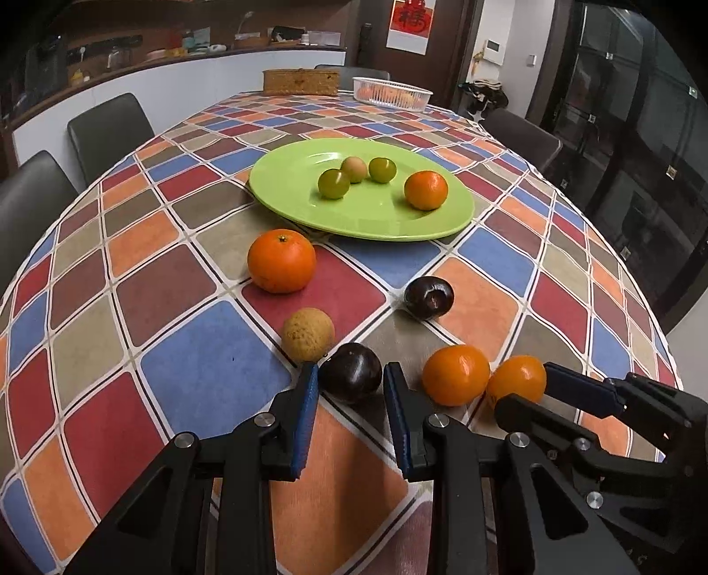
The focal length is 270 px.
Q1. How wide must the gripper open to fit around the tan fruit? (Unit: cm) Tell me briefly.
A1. Roughly 2.7 centimetres.

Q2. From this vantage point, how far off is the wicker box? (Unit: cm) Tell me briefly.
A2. 66.4 centimetres, roughly.

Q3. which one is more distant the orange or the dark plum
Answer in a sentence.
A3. That's the orange.

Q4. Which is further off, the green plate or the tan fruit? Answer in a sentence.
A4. My answer is the green plate.

